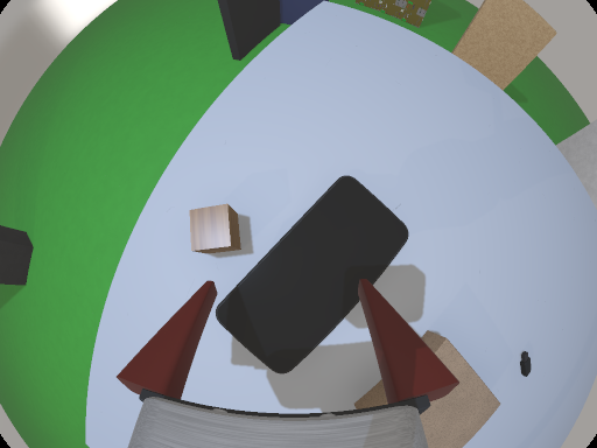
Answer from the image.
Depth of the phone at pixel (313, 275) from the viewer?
About 159mm from the camera.
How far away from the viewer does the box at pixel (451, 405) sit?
116mm, roughly.
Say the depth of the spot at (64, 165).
I'd estimate 879mm.
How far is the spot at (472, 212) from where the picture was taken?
Close to 180mm.
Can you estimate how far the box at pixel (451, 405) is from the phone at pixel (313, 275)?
Around 171mm, point to point.
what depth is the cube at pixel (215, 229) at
Its depth is about 144mm.
